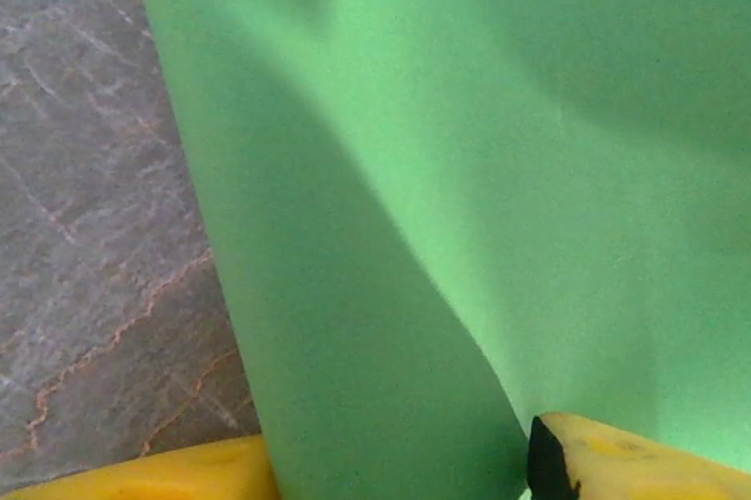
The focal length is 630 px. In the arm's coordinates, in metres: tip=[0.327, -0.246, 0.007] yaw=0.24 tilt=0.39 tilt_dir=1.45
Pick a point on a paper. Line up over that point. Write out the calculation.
Paper: pixel (527, 149)
Where the gripper would land: (398, 448)
Offset right in the image ≈ 0.018 m
Offset up in the image ≈ 0.044 m
Image right, in the arm's axes = (cos(yaw), sin(yaw)) = (cos(0.24), sin(0.24)) = (0.971, 0.238)
Image up, in the arm's axes = (-sin(yaw), cos(yaw)) = (-0.238, 0.971)
Move = offset right × image right + offset up × image up = 0.018 × (0.971, 0.238) + 0.044 × (-0.238, 0.971) = (0.007, 0.047) m
Goal = tip + move = (0.327, -0.246) + (0.007, 0.047) = (0.334, -0.199) m
Length of the move = √(0.007² + 0.047²) = 0.048 m
Lined up before the move (within 0.02 m)? 0.048 ≥ 0.02, so no
